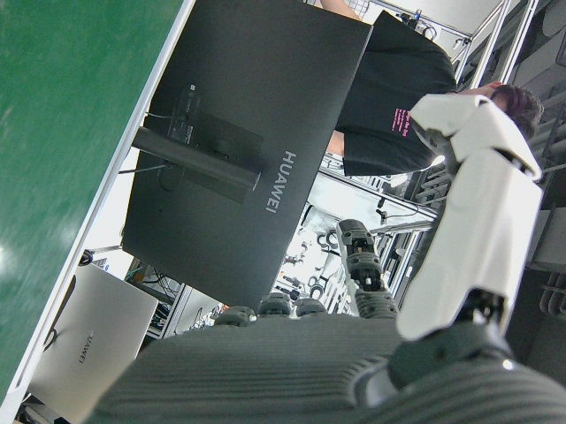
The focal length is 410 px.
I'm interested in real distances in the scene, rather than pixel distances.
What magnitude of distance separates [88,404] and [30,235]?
761 mm

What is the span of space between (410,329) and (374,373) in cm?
1.1

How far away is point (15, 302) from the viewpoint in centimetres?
25.4

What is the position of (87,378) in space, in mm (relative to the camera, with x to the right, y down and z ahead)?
(-412, 344, 858)

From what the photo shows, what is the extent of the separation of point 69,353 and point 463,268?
97.4 centimetres

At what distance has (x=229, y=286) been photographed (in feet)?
2.546

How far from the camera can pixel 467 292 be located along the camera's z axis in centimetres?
7.2

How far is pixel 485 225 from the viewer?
75 mm

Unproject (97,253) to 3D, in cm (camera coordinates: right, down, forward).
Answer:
(-43.4, 9.1, 95.5)

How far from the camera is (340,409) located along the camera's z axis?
0.236ft

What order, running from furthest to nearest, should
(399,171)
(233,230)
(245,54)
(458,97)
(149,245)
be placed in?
(399,171) → (149,245) → (233,230) → (245,54) → (458,97)

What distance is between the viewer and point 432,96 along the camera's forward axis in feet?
0.371

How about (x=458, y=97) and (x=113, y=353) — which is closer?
(x=458, y=97)

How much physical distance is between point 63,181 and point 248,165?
1.459 feet

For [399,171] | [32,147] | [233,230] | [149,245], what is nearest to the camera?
[32,147]

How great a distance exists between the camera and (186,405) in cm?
7.6

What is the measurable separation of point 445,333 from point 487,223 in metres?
0.021

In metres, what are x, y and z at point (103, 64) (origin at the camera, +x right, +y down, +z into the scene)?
(-0.108, -0.090, 0.244)

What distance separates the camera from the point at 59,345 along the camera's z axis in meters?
0.869

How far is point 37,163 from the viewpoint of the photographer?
22.6 cm

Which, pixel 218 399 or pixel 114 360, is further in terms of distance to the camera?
pixel 114 360

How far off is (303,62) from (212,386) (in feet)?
2.012

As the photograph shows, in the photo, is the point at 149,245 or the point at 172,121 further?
the point at 149,245
